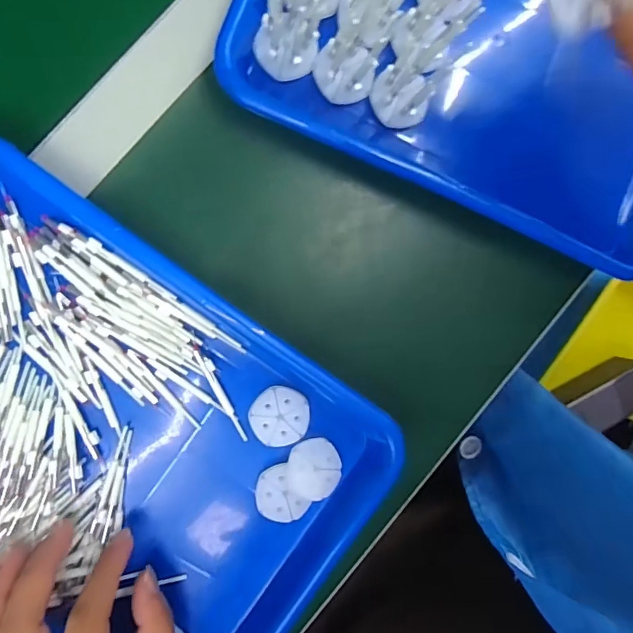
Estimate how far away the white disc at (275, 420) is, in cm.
30.6
